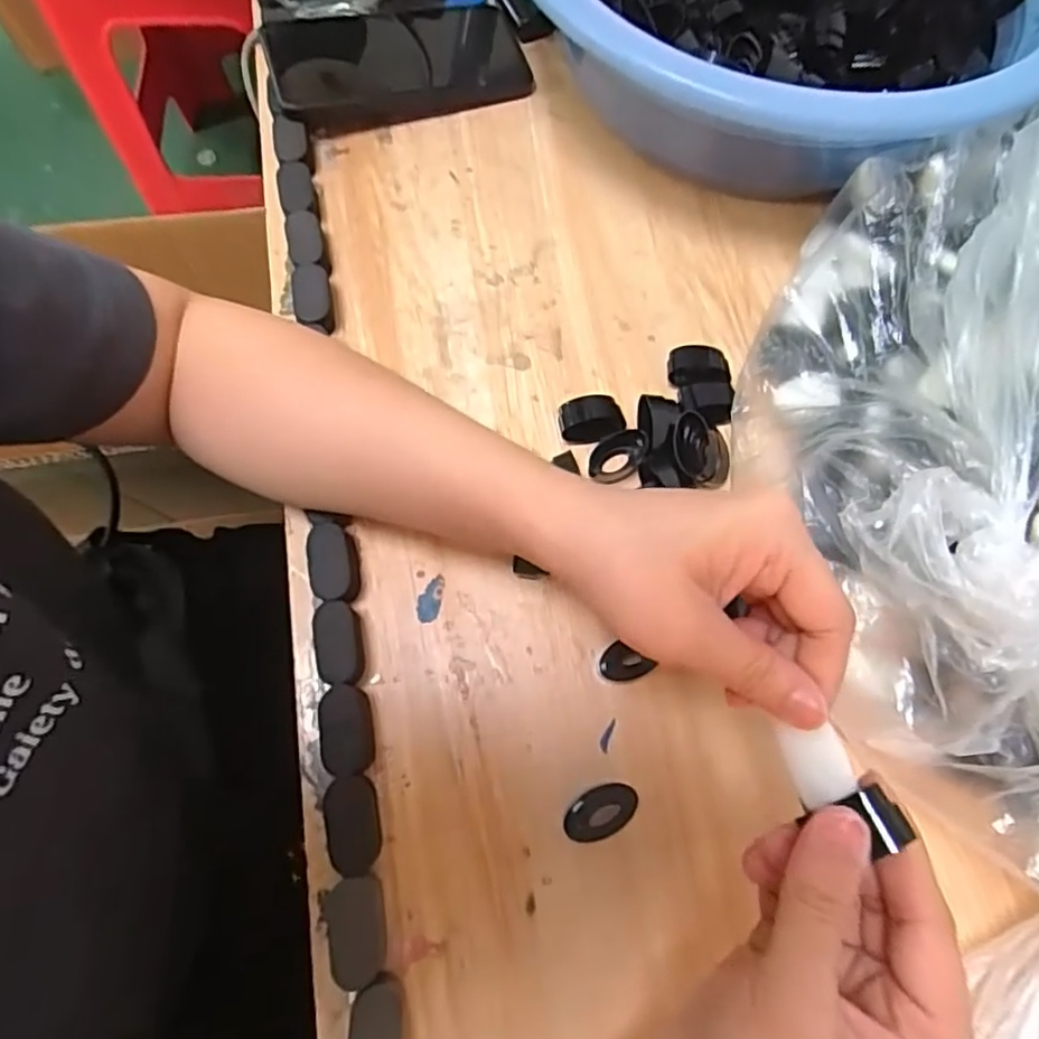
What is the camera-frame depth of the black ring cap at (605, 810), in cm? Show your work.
Edges: (563, 830), (637, 793)
Physical size across the view: about 3.6 cm
Size in the image = sqrt((637 - 563)^2 + (830 - 793)^2) = 83 px
Focal length: about 670 px
Distance = focal length * physical size / size in the image = 670 * 3.6 / 83 = 29.1 cm
